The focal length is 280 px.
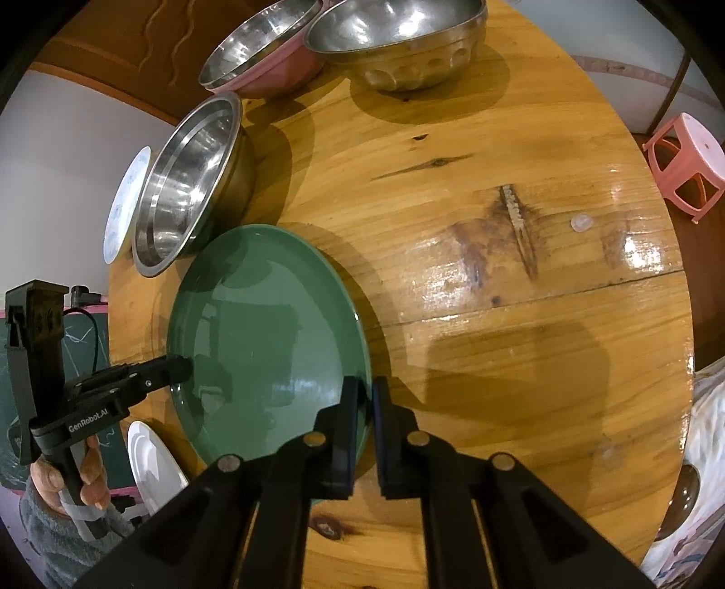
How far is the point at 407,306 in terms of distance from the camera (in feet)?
0.43

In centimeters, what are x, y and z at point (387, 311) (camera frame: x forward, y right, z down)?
(13.6, 1.2, 0.0)

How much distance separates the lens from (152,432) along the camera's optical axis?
8.20 inches

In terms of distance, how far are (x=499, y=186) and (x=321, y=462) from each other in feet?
0.46

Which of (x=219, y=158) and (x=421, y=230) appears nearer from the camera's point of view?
(x=421, y=230)

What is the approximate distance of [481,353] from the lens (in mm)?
117

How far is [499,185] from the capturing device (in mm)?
116

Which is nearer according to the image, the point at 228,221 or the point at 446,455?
the point at 446,455

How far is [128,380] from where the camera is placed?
0.14 meters

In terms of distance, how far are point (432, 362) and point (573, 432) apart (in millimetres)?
82

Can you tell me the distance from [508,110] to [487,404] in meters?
0.16

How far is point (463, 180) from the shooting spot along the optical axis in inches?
4.84

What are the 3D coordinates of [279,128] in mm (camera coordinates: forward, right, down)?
(178, -67, -145)

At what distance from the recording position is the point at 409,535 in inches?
4.78

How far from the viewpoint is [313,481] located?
64 mm

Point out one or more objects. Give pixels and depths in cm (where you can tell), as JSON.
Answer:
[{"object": "pink plastic stool", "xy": [684, 167]}, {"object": "small clear disc", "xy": [581, 223]}, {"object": "round wooden table", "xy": [521, 317], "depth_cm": 11.0}]

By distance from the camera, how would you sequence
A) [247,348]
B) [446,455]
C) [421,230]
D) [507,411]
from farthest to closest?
[247,348], [421,230], [507,411], [446,455]

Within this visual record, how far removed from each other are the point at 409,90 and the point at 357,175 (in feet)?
0.24
